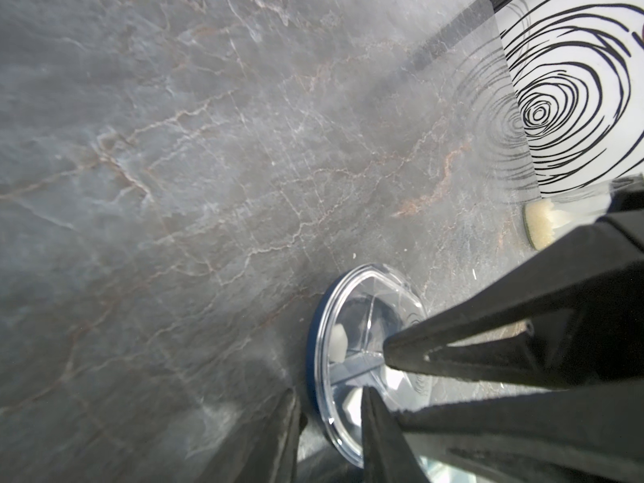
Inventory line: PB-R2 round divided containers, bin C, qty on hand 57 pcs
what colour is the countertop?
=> It's grey with lighter and rusty-brown veins.
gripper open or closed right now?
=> Open, fingers apart
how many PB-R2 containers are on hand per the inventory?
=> 57 pcs
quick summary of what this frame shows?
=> Black gripper fingers are at a round, clear-lidded divided container on a veined grey surface, with a black-and-white swirl pattern in the top corner.
Estimate how far from the lens the round box near (357, 330) is. In cm, please.
=> 11.8
